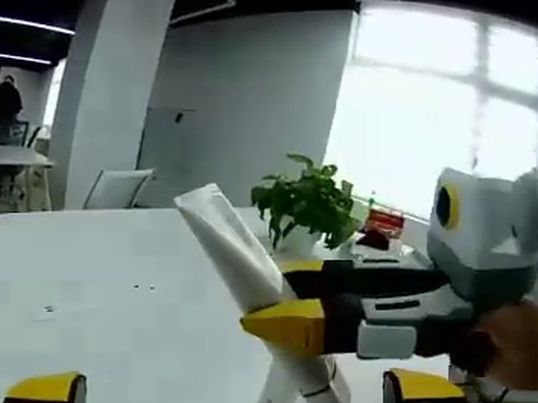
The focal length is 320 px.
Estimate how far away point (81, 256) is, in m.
0.715
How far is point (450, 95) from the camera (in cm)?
190.7
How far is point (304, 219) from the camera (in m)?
1.010
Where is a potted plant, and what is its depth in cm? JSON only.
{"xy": [309, 207], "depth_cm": 101.0}
